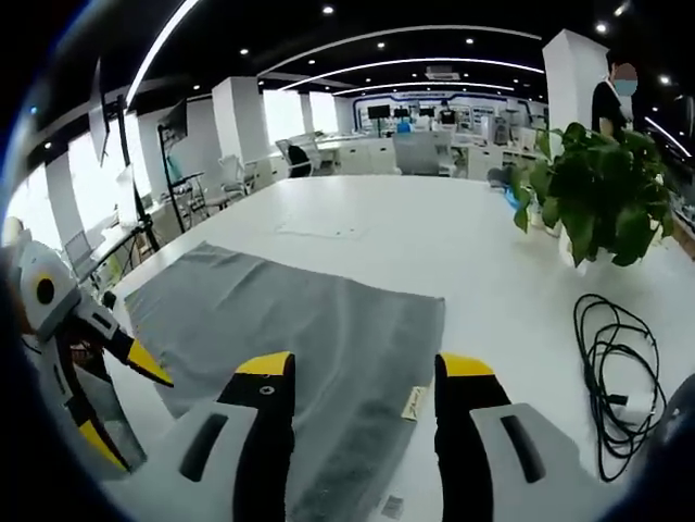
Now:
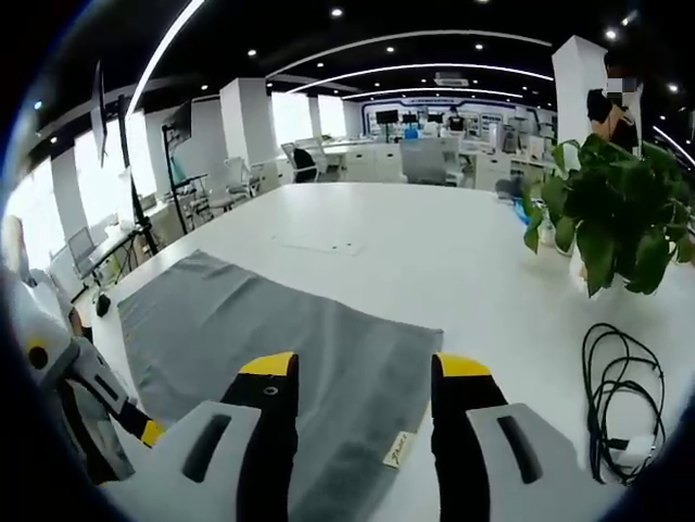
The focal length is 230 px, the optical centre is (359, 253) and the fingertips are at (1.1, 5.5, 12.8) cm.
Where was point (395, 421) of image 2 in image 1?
[409, 378]
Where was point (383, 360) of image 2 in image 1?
[394, 326]
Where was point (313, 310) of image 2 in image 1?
[324, 287]
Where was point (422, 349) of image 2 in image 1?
[428, 315]
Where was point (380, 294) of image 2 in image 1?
[385, 270]
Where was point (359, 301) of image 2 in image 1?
[366, 277]
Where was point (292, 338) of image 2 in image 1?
[306, 313]
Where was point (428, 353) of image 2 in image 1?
[432, 320]
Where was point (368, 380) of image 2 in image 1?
[381, 344]
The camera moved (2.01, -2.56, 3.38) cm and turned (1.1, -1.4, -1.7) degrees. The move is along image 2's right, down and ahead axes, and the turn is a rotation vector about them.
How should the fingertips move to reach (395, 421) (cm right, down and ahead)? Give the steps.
In image 1: (409, 378)
Lens distortion: too large to triangulate
Depth ≈ 18.5 cm
Right of the camera ≈ 3.7 cm
Down from the camera ≈ 17.1 cm
From the fingertips = (right, down, depth) - fingertips = (3.7, 17.1, 18.5) - (1.1, 5.5, 12.8) = (2.6, 11.6, 5.7) cm
Between the fingers? no
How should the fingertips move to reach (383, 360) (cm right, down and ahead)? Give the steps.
In image 1: (394, 326)
Lens distortion: too large to triangulate
Depth ≈ 25.5 cm
Right of the camera ≈ 3.0 cm
Down from the camera ≈ 13.0 cm
From the fingertips = (right, down, depth) - fingertips = (3.0, 13.0, 25.5) - (1.1, 5.5, 12.8) = (1.9, 7.5, 12.7) cm
Between the fingers? no
